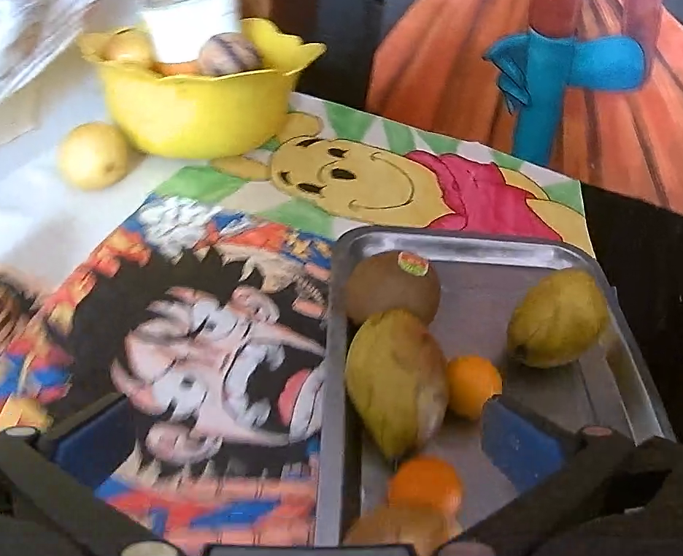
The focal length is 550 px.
How far back from the lens is the surface at (x=290, y=207)?
(A) 61 cm (B) 87 cm (C) 43 cm
C
Can you tell how far the surface at (x=365, y=231) is from the camera?
(A) 18 cm (B) 40 cm
B
Need the closer of the surface at (x=400, y=189) and the surface at (x=392, y=26) to the camera.
(A) the surface at (x=392, y=26) (B) the surface at (x=400, y=189)
B
What's the z-distance of the surface at (x=480, y=48) from the camera?
(A) 73 cm (B) 48 cm
A
Checking: how far is the surface at (x=322, y=294) from my camera right now?
(A) 36 cm (B) 57 cm
A
What's the distance to the surface at (x=256, y=339) from the camera position?
(A) 31 cm (B) 15 cm
A
